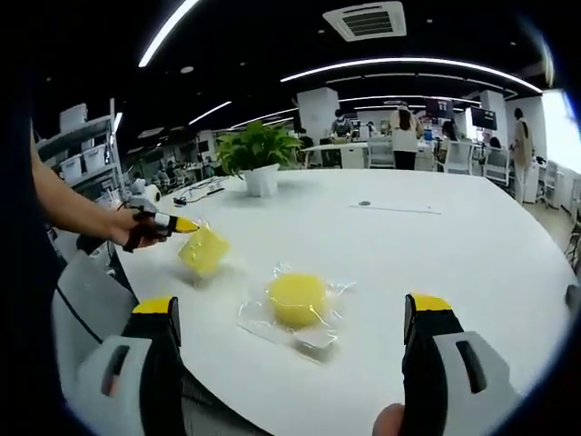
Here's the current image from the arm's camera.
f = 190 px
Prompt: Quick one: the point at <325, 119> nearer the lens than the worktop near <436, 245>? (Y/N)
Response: N

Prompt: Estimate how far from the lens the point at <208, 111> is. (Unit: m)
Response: 4.736m

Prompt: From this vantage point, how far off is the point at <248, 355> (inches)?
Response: 7.4in

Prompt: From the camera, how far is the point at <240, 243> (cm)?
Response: 46.6cm

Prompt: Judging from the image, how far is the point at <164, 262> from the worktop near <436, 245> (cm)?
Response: 65.5cm

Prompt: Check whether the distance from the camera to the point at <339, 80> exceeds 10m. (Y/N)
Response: N

